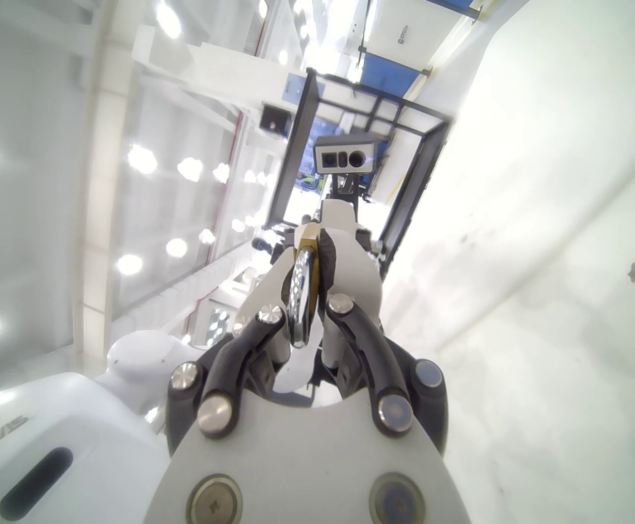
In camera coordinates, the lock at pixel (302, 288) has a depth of 9.6 centimeters.
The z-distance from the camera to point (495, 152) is 30.0 centimeters.
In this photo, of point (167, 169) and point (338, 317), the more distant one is point (167, 169).
